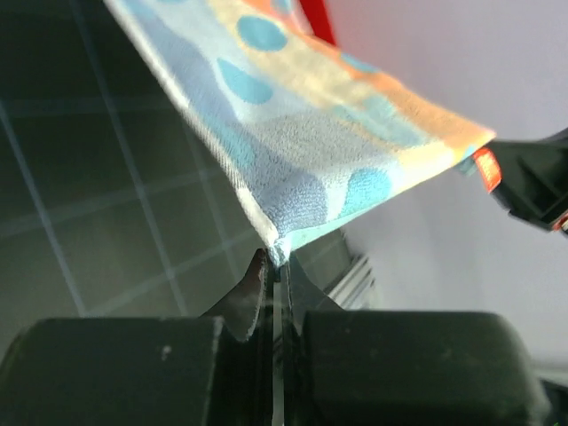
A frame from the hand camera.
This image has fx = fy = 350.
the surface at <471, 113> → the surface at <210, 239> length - 556 millimetres.
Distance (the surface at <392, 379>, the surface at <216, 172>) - 518 millimetres.
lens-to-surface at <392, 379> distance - 30 millimetres.
